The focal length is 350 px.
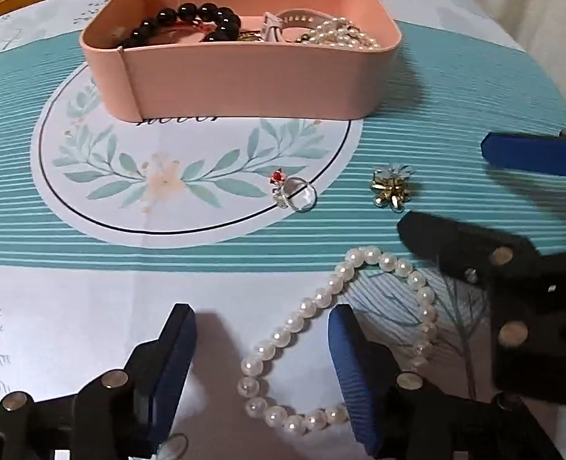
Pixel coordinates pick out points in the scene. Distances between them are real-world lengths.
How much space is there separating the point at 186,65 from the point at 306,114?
0.07m

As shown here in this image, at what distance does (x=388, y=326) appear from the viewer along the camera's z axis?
0.427 ft

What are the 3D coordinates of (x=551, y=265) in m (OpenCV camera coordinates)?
(0.072, 0.009, 0.072)

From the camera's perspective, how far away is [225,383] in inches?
4.56

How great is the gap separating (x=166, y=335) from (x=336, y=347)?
0.06m

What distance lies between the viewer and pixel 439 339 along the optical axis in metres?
0.13

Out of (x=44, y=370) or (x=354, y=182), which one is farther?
(x=354, y=182)

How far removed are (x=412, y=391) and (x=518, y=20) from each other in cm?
47.5

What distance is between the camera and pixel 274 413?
0.365ft

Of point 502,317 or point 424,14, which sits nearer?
point 502,317

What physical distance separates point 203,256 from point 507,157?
6.06 inches

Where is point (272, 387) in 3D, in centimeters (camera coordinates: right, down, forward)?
(-0.3, 5.7, 11.6)

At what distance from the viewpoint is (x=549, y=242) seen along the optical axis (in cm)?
15.5

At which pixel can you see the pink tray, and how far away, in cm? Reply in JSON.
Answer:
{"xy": [248, 81], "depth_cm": 16.1}

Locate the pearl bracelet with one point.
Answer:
(322, 298)

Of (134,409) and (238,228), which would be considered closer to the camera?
(134,409)

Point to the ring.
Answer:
(294, 194)

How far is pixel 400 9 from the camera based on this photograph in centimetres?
27.6

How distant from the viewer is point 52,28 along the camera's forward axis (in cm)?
24.8

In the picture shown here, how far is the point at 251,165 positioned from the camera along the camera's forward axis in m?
0.17
